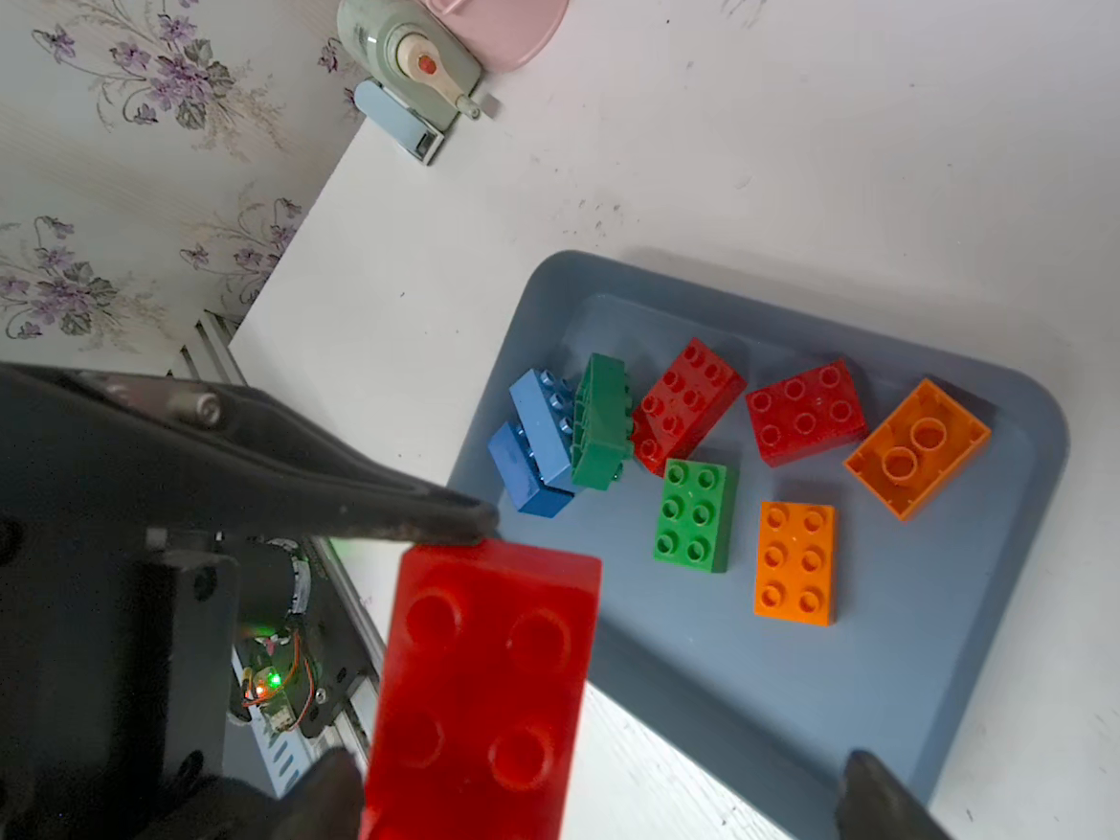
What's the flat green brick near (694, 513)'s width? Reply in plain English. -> Something like 3.5 centimeters.
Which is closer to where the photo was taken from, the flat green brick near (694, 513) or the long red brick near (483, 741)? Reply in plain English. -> The long red brick is nearer the lens.
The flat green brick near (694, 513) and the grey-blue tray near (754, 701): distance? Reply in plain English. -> Somewhere around 8.5 centimeters.
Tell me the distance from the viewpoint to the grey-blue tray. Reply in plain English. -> It's about 30.1 centimeters away.
